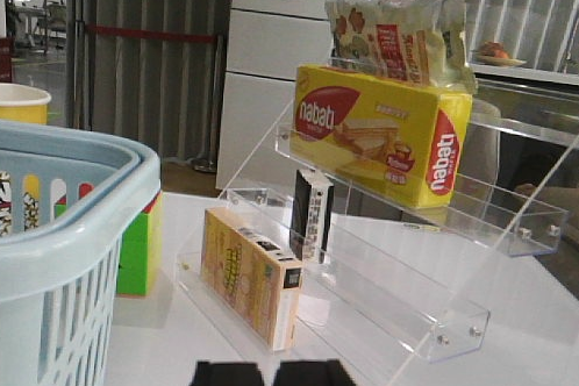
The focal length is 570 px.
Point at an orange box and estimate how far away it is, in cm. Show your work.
Location: (390, 135)
Edges: (366, 187), (386, 79)
Apparent size = sqrt((386 - 366)^2 + (187 - 79)^2) = 110 px
Physical size ≈ 9.2 cm
Distance from the camera = focal length * physical size / apparent size = 570 * 9.2 / 110 = 47.7 cm
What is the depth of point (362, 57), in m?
0.56
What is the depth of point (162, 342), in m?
0.51
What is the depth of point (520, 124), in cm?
44.1
